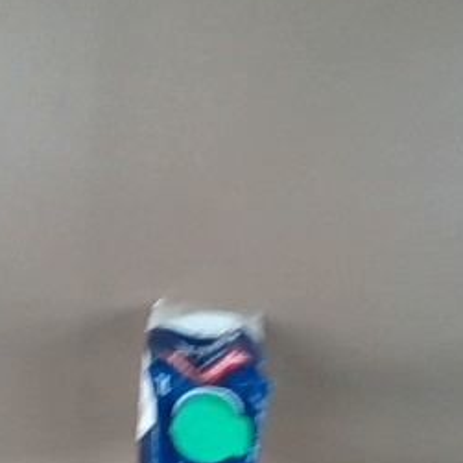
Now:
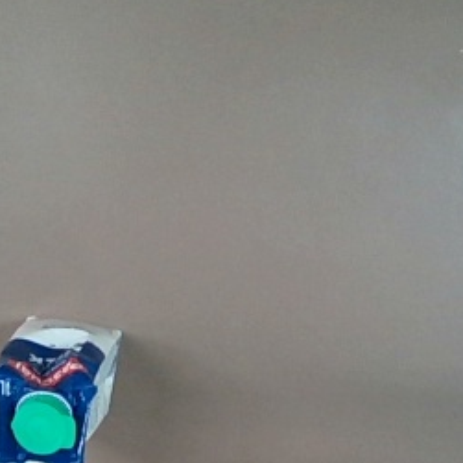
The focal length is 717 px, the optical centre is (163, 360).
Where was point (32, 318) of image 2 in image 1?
[161, 301]
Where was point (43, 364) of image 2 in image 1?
[193, 356]
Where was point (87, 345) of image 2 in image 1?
[241, 333]
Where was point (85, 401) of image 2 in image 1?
[258, 400]
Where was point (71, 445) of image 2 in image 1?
[242, 451]
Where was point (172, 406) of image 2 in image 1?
[317, 399]
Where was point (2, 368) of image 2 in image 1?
[156, 362]
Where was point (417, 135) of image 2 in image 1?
out of view
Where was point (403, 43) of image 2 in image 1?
out of view
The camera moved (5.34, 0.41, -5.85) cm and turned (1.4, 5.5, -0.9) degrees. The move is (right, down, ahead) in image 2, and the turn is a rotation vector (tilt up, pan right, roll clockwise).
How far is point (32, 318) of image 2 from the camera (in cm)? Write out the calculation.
Same point in image 1: (161, 301)
Lens distortion: small
With the camera's turn undone = (161, 301) rotated by (-1.4, -5.5, 0.9) degrees = (93, 318)
Disparity in x = 93 - 32 = 61 px
Pixels from centre = 93 - 163 = -70 px
Depth = (focal length * move right - pixels from centre * move ahead) / disparity = (717 * 5.34 - (-70) * (-5.85)) / 61 = (3828.78 - 409.5) / 61 = 3419.28 / 61 = 56.1 cm
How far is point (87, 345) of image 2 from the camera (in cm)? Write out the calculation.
Same point in image 1: (241, 333)
Lens distortion: small
With the camera's turn undone = (241, 333) rotated by (-1.4, -5.5, 0.9) degrees = (172, 351)
Disparity in x = 172 - 87 = 85 px
Pixels from centre = 172 - 163 = 9 px
Depth = (focal length * move right - pixels from centre * move ahead) / disparity = (717 * 5.34 - 9 * (-5.85)) / 85 = (3828.78 - (-52.65)) / 85 = 3881.43 / 85 = 45.7 cm
